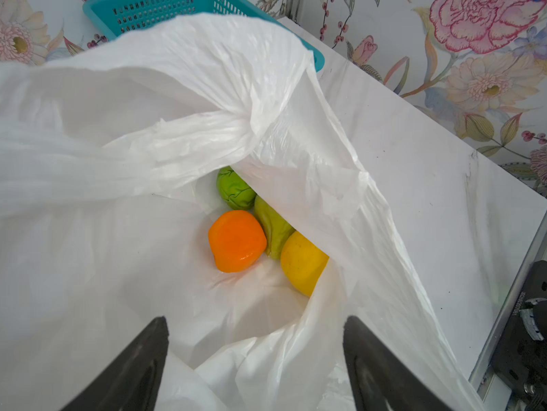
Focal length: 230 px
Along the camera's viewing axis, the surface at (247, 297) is 292 mm out.
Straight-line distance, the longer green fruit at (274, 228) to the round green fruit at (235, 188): 71 mm.
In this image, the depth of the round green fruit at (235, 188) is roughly 302 mm.
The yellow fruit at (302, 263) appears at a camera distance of 263 mm.
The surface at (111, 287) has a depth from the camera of 272 mm.
